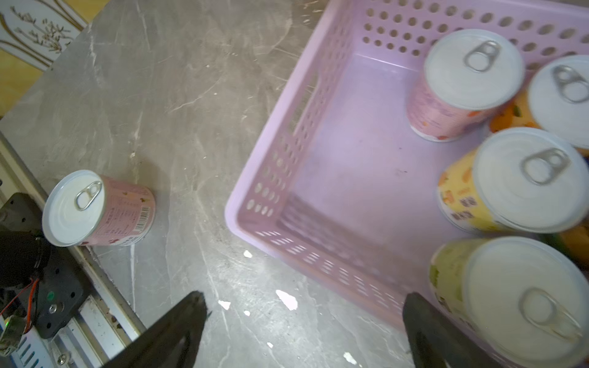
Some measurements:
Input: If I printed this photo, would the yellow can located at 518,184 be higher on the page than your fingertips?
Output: Yes.
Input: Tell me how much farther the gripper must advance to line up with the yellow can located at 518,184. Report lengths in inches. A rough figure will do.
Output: 3
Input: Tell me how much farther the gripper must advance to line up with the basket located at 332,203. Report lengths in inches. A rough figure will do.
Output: 5
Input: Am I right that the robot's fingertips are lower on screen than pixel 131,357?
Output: No.
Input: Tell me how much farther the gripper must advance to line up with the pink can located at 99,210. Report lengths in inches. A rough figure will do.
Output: 5
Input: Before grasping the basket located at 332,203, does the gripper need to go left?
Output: No.
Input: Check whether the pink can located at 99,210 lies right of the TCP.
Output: No.
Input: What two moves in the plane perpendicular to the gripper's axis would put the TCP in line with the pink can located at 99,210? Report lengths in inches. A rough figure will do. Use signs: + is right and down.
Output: [-8, 1]
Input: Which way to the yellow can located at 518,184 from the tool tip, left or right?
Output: right
